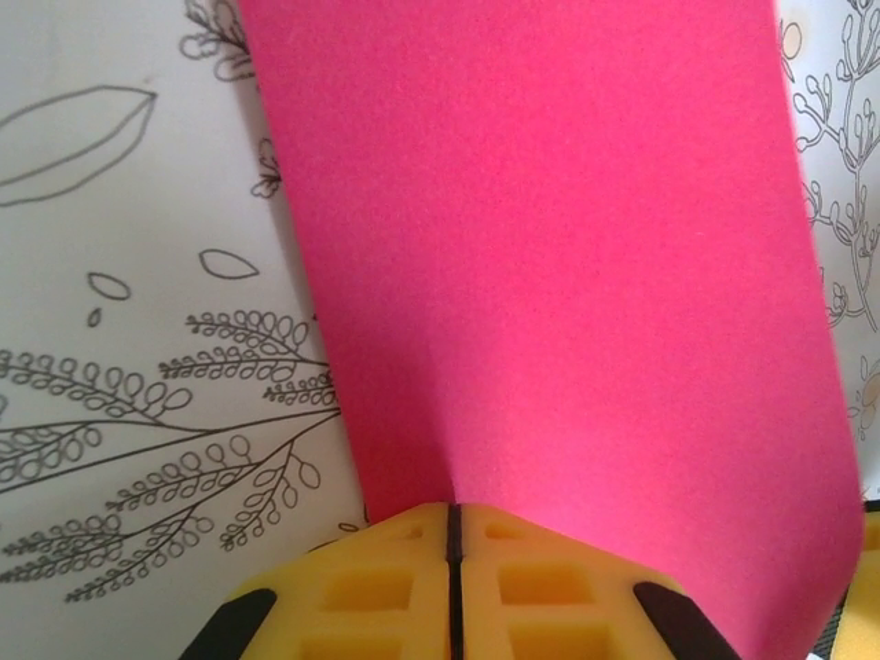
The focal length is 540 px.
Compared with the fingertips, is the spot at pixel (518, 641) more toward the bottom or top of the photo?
bottom

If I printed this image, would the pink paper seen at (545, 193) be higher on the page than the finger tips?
yes

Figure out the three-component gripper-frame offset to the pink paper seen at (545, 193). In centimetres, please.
right: 1, then up: 5, then forward: 2

